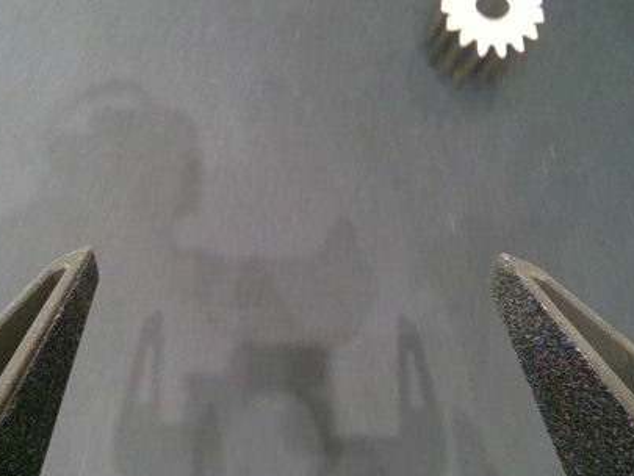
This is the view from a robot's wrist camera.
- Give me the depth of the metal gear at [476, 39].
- 8.1 inches
